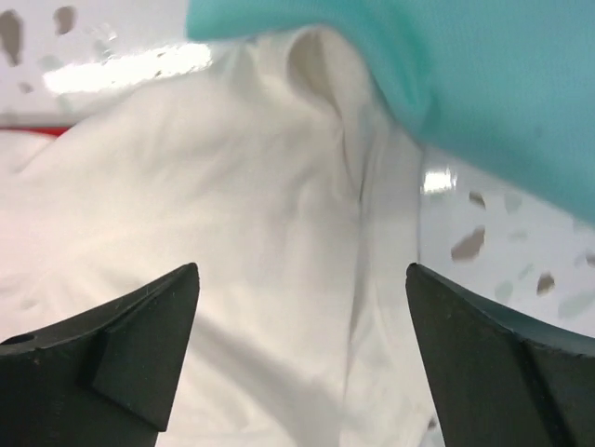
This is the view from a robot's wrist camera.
Q: Is the cream-white t-shirt seen at column 186, row 205 positioned less than 68 mm from the arm's fingertips?
A: No
Q: Is the teal t-shirt seen at column 483, row 74 positioned less than 240 mm from the arm's fingertips?
A: Yes
